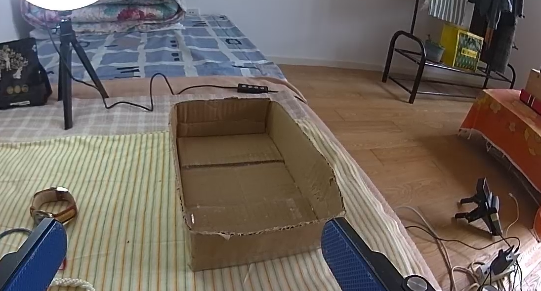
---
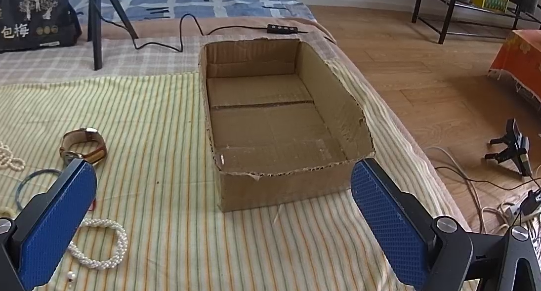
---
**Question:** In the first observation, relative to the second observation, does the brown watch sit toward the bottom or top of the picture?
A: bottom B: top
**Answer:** A

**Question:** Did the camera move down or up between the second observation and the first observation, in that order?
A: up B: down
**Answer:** A

